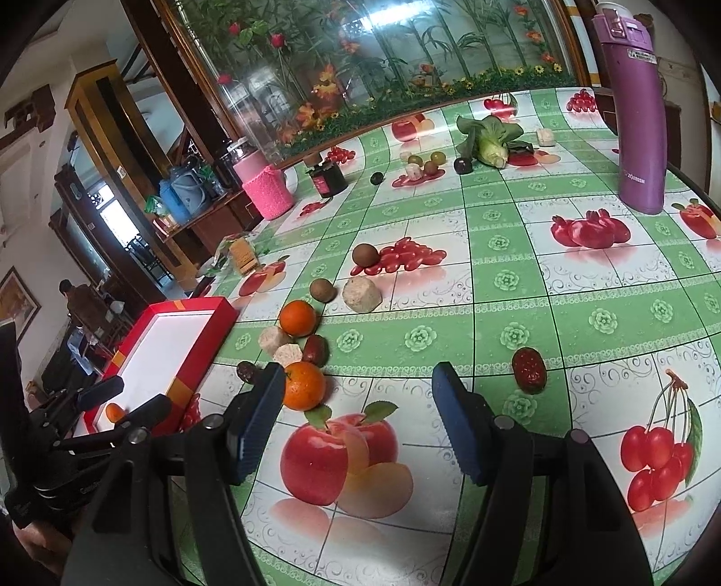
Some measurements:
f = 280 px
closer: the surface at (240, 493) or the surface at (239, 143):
The surface at (240, 493).
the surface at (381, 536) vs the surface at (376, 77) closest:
The surface at (381, 536).
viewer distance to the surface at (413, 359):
181 mm.
